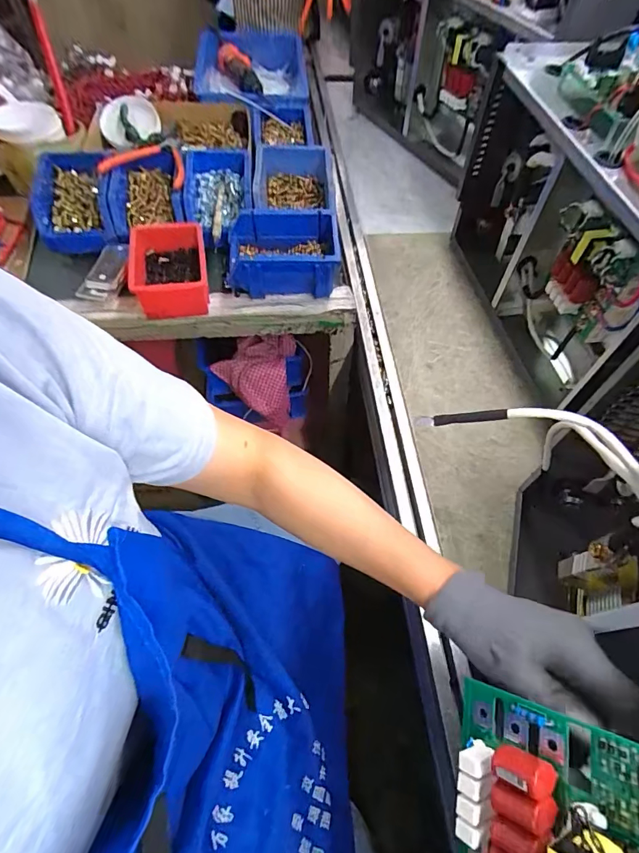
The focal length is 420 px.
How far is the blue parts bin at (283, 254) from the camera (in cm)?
61.2
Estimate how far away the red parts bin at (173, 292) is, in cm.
60.0
